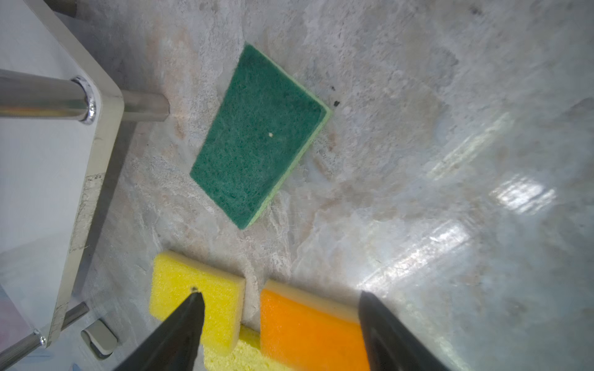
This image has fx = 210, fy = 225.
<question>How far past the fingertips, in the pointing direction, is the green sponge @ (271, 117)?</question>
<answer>I'd say 8.9 centimetres.</answer>
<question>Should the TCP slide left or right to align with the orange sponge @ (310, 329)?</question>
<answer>The orange sponge @ (310, 329)? right.</answer>
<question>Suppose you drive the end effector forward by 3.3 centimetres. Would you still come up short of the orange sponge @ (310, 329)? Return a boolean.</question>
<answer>true</answer>
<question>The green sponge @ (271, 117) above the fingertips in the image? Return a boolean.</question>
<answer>True.</answer>
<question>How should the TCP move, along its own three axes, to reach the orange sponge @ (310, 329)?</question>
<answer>The gripper should go 2.6 centimetres to the right, 9.5 centimetres down and 4.5 centimetres forward.</answer>
